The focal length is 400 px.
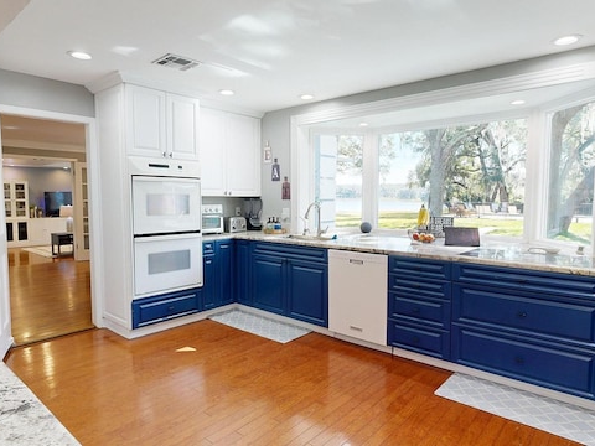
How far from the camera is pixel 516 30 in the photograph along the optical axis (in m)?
2.47

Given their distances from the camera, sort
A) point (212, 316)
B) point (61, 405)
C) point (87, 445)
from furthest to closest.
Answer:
point (212, 316)
point (61, 405)
point (87, 445)

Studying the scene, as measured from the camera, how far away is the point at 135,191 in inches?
142

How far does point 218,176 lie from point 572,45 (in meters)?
3.35

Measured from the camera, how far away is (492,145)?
12.2 ft

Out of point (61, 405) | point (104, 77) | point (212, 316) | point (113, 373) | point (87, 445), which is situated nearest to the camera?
point (87, 445)

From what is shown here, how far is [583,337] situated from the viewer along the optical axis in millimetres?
2382

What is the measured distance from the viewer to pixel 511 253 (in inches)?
116

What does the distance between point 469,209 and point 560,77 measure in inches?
54.7

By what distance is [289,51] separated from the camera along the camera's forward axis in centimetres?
284

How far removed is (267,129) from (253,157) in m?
0.38

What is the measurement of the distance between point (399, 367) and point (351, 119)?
95.2 inches

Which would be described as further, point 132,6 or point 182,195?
point 182,195

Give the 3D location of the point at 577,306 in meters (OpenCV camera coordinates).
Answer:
(1.68, 0.50, 2.40)

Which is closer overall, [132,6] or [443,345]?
[132,6]

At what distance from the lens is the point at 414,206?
420cm

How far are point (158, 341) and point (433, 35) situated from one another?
328 centimetres

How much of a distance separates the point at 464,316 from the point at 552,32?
1.93 meters

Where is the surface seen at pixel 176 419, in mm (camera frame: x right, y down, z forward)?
(-706, 1149, 2361)

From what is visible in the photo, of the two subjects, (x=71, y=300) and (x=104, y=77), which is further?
(x=71, y=300)

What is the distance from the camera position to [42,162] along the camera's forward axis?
1083cm

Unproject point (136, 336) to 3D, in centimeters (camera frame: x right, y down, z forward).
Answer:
(-147, 104, 370)

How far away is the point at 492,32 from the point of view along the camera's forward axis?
8.24 feet
